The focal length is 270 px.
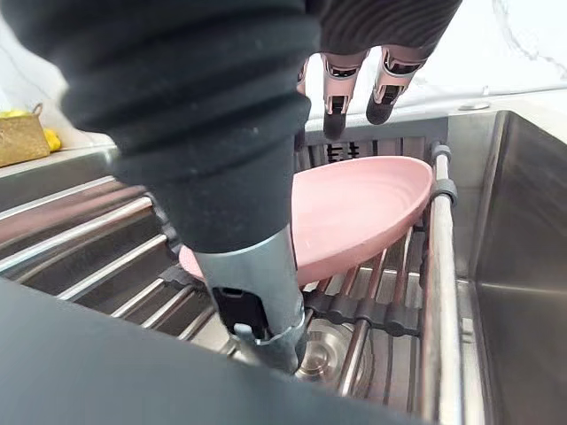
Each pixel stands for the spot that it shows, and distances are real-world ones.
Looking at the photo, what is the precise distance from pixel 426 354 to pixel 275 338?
3.9 centimetres

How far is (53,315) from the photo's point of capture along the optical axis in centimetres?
6.7

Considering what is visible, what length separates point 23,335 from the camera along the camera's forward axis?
63mm

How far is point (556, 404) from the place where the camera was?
126 mm

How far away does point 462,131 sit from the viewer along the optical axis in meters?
0.276

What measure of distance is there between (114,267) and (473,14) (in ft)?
1.630

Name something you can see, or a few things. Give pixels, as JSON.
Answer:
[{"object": "pink dish", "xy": [368, 199]}]

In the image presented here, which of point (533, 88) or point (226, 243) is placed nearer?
point (226, 243)

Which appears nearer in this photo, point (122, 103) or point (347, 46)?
point (122, 103)

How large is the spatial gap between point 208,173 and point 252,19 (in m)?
0.027

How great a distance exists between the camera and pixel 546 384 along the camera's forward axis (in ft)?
0.452

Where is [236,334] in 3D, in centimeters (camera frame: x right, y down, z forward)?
(-1.2, 3.2, 7.9)

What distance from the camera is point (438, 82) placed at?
1.198ft

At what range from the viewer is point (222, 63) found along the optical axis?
0.044m

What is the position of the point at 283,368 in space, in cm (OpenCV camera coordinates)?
(0.2, 4.5, 8.4)

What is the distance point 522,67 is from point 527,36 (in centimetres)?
3.5

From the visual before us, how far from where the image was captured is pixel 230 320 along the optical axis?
0.076 m

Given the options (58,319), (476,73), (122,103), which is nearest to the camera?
(122,103)
